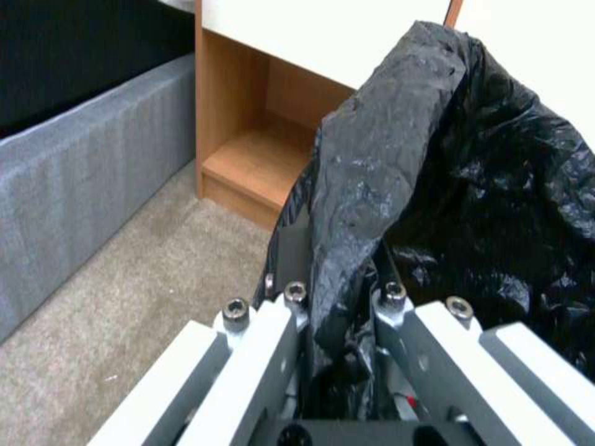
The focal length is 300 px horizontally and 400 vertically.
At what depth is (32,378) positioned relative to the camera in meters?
0.390

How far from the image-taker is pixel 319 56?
1.484 ft

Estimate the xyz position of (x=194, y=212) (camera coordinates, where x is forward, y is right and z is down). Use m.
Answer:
(0.634, -0.213, -0.015)

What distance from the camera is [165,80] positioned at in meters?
0.585

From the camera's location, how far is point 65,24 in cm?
40.6

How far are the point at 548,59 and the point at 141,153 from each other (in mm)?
635

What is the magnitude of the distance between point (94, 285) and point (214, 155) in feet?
0.954

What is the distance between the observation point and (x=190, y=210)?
0.634 metres

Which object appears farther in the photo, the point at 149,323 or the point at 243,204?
the point at 243,204

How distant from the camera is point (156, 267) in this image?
53.1 centimetres

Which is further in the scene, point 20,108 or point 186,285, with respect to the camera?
point 186,285

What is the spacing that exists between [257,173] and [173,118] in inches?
7.60

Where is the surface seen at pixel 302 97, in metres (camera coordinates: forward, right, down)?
(0.804, 0.017, -0.248)

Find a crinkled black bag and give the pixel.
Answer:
(397,161)

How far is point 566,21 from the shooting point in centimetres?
35.7

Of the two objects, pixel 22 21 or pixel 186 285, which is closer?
pixel 22 21

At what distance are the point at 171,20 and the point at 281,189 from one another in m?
0.324

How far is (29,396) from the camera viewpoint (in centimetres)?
37.8
